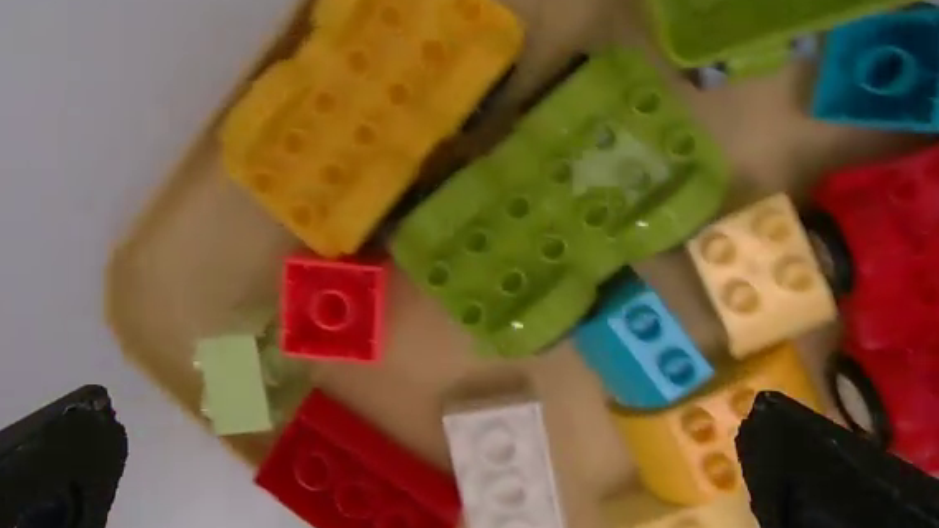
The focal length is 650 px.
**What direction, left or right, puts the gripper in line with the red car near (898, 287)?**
right

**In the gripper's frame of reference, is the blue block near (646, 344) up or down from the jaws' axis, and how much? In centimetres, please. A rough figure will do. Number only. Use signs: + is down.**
5

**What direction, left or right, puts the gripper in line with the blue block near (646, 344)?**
right

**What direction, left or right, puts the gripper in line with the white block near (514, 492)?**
right

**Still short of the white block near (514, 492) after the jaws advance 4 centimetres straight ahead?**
yes

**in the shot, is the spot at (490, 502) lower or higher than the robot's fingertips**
lower

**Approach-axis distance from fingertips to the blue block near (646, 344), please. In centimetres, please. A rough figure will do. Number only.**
8

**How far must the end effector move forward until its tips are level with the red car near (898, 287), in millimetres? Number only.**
84

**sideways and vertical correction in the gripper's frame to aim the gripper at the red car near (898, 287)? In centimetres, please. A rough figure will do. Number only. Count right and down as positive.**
(14, 3)

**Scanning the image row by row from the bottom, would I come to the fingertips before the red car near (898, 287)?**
yes

